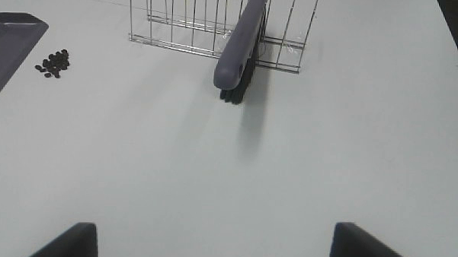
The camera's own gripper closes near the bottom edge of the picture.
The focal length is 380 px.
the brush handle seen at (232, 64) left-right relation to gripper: right
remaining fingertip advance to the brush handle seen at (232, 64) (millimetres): 305
